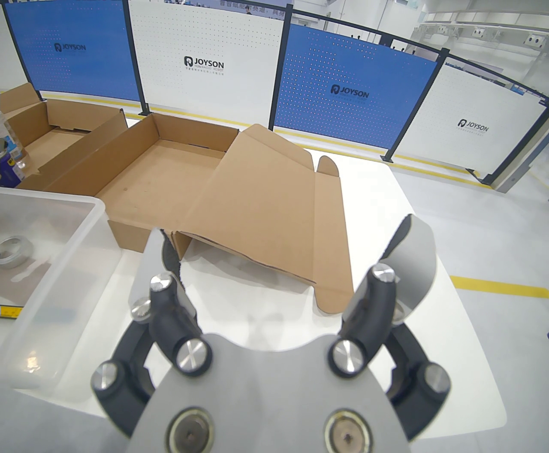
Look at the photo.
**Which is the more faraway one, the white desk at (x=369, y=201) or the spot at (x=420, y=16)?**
the spot at (x=420, y=16)

